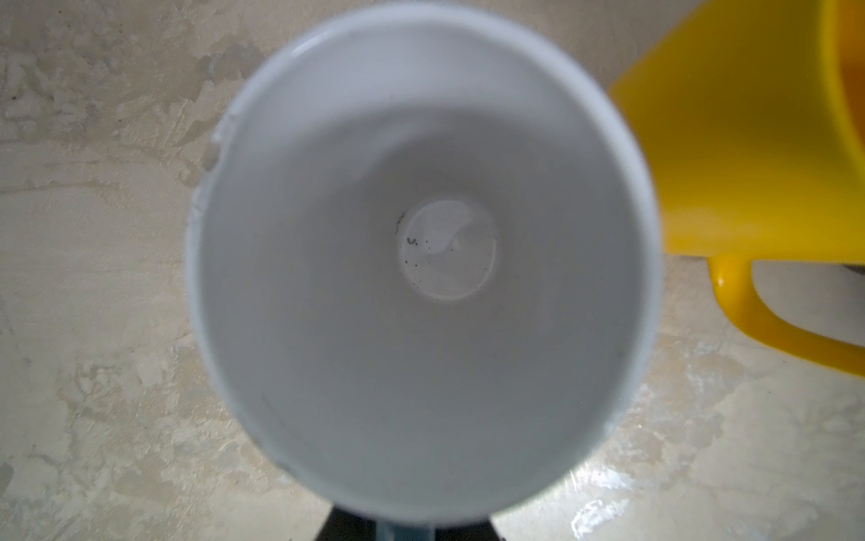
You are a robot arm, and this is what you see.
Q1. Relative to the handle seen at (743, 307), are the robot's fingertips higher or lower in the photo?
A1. lower

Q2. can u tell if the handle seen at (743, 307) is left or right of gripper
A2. right

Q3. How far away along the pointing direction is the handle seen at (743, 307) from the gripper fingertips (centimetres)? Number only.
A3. 3.7

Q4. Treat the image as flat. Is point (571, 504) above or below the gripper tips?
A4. below

